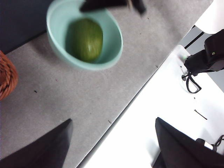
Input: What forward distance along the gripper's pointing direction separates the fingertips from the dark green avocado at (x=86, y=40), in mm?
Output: About 176 mm.
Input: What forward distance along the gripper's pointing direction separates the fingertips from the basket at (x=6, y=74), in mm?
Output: About 117 mm.
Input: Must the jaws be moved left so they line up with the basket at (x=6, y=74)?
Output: yes
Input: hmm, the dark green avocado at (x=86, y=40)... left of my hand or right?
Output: Left for the dark green avocado at (x=86, y=40).
